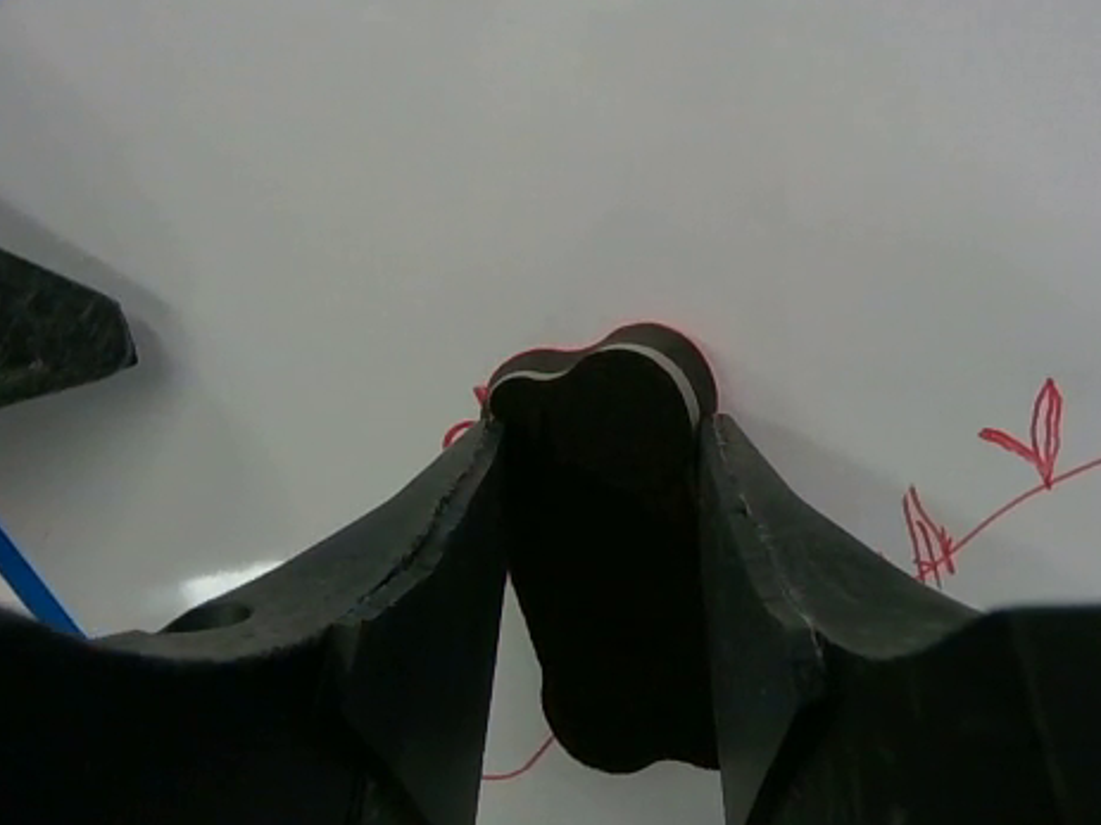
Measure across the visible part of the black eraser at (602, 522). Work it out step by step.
True size ≈ 7.2 cm
Edge pixels: (602, 341), (602, 771)
Size in pixels = 771 − 341 = 430 px
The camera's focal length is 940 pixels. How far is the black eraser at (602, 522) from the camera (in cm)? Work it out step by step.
Depth = focal length × true size / size in pixels = 940 × 7.2 / 430 = 15.7 cm
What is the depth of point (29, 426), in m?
0.178
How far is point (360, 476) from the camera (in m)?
0.169
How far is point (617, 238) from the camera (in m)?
0.156
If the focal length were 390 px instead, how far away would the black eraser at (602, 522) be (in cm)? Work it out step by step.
Depth = focal length × true size / size in pixels = 390 × 7.2 / 430 = 6.5 cm
